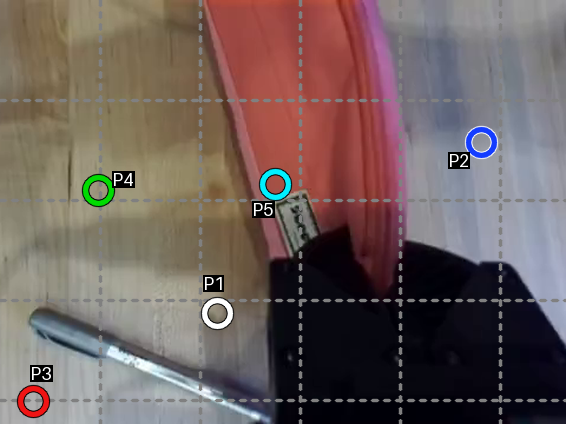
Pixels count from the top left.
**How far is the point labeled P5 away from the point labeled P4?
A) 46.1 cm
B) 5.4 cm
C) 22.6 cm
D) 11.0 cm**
D

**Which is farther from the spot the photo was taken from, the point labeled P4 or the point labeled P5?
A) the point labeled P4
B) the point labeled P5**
A

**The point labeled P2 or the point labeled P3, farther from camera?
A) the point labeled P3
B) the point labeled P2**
B

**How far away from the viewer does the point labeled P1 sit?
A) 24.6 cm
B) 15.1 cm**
A

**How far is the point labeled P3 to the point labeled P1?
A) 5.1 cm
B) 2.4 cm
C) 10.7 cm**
C

